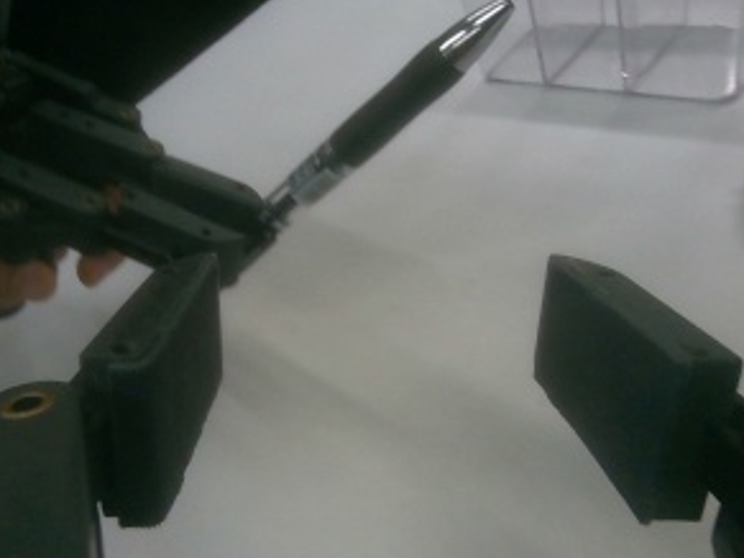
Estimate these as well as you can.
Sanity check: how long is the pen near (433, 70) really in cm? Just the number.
9.0
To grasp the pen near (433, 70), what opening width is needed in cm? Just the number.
1.1
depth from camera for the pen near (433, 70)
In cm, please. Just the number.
13.0
